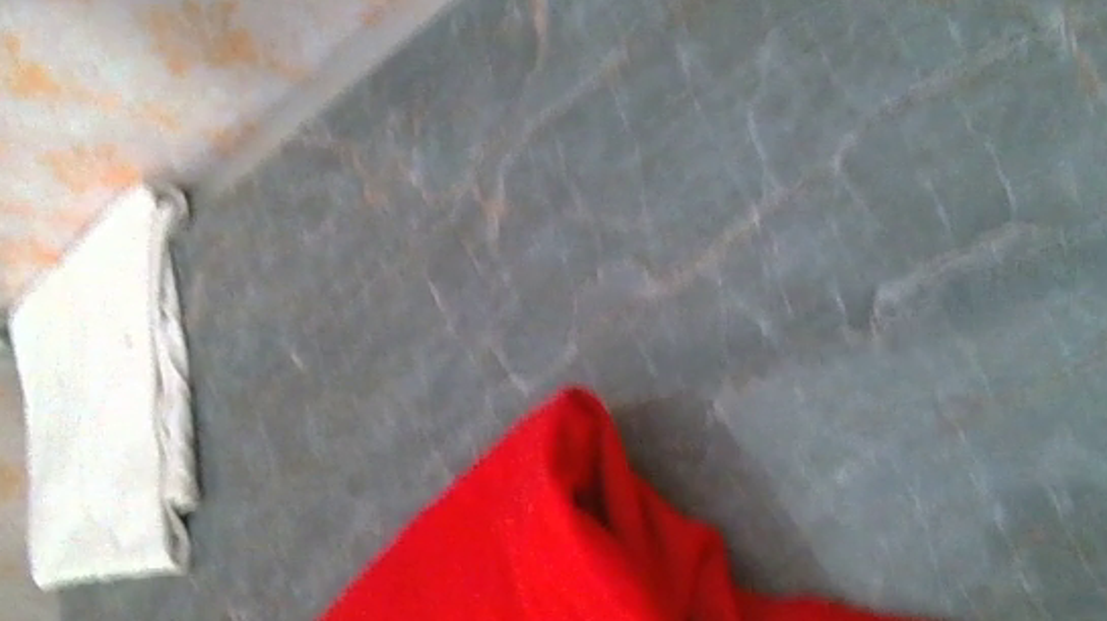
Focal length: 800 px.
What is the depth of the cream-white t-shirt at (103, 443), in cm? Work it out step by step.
True span: about 23.1 cm
Endpoints: (95, 221), (109, 580)
Span in the image = sqrt((109 - 95)^2 + (580 - 221)^2) = 359 px
Distance from the camera = focal length * true span / span in the image = 800 * 23.1 / 359 = 51.5 cm
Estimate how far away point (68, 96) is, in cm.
37.5
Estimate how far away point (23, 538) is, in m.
0.645
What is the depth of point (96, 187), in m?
0.462
